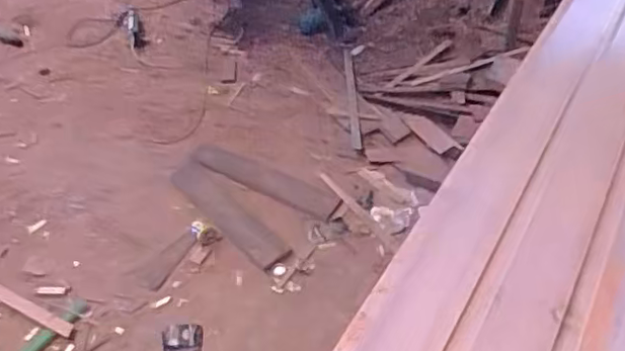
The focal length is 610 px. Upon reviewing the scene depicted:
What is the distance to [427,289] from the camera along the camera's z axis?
64.1 centimetres

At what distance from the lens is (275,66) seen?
104.55 inches

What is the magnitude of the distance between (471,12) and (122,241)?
1.831 m

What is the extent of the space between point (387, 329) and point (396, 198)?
1532mm

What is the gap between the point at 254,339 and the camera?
175.3 centimetres

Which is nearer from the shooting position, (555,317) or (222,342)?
(555,317)

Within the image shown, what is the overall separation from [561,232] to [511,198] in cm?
6.8

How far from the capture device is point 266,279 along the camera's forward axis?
186.7 cm

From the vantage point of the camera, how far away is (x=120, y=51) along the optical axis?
2.801 meters

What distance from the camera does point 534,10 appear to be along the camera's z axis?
8.293ft

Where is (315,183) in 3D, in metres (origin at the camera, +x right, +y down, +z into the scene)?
(0.011, 0.028, 2.154)

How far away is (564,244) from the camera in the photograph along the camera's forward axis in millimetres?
704

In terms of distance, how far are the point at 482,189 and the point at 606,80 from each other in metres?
0.379

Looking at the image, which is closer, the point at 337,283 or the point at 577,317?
the point at 577,317

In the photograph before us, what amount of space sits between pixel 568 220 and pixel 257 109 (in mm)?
1908

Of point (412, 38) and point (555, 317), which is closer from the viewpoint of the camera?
point (555, 317)

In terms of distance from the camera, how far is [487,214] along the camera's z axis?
0.715 meters

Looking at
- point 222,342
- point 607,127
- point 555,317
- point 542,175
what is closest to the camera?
point 555,317

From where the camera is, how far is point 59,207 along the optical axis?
2.079 metres

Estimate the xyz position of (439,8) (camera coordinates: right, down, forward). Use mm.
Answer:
(570, -753, 2768)

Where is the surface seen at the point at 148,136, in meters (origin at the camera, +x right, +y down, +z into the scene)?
(-0.634, -0.153, 2.358)

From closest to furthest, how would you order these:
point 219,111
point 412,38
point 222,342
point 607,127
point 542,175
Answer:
point 542,175 < point 607,127 < point 222,342 < point 219,111 < point 412,38

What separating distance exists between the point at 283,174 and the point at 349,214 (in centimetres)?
29.6
